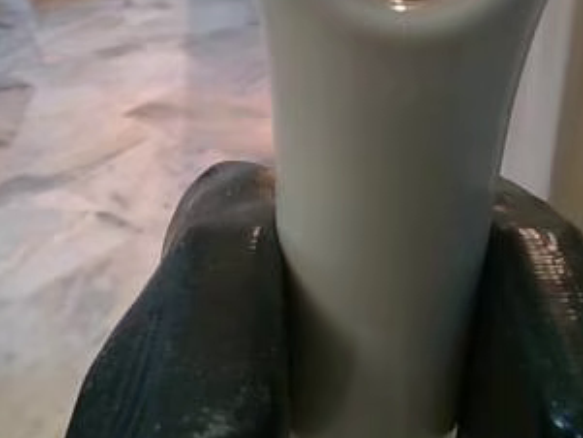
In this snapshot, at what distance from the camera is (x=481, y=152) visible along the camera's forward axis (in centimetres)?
7.0

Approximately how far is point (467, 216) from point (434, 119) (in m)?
0.01

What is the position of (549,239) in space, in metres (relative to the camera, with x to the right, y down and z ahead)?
(0.026, 0.002, 0.079)

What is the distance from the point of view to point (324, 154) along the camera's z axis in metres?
0.07

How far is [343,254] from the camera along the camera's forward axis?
68mm

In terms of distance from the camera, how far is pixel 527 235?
0.260ft

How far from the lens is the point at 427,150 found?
65mm

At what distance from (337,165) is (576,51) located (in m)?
1.03

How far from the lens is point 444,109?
63 millimetres

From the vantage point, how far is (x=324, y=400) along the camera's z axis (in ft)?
0.25

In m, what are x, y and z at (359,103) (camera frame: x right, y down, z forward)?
(0.005, -0.009, 0.063)

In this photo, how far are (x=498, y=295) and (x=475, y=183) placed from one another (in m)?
0.01

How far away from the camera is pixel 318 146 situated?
67 millimetres

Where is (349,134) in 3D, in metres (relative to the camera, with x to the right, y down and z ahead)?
(0.005, -0.007, 0.065)

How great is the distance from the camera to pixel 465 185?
0.229 feet
